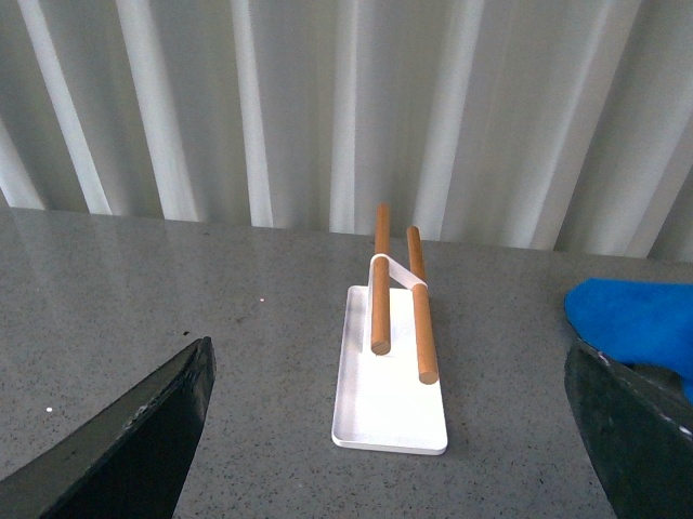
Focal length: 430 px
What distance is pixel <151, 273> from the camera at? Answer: 24.5 inches
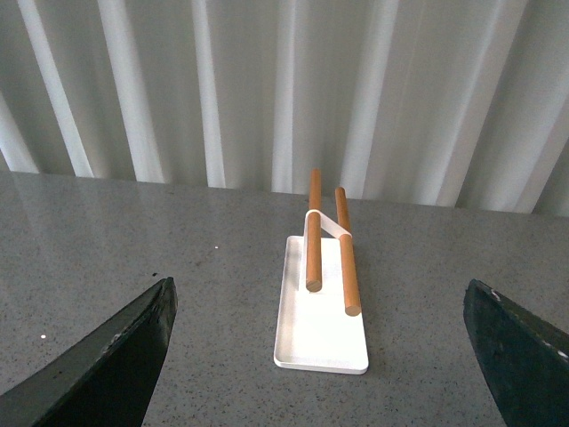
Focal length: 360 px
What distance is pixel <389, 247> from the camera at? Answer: 23.7 inches
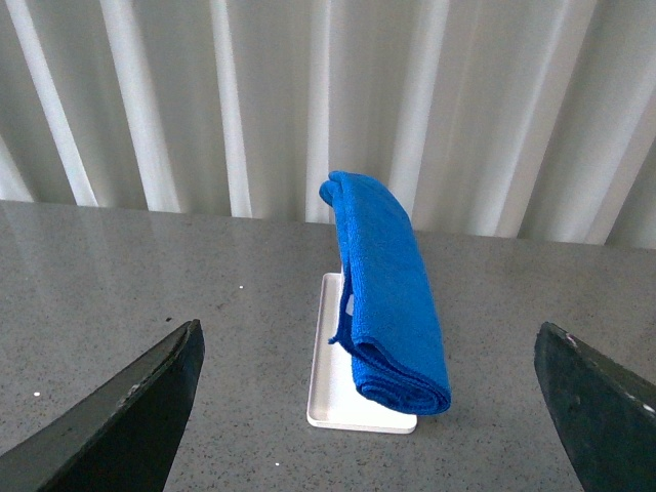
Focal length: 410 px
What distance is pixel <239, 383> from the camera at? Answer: 17.0 inches
